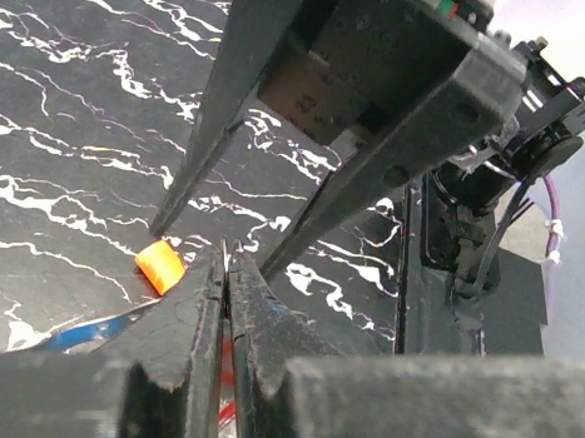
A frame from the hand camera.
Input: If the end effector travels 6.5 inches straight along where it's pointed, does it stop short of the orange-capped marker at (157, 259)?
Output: No.
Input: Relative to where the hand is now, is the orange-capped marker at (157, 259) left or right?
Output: Left for the orange-capped marker at (157, 259).
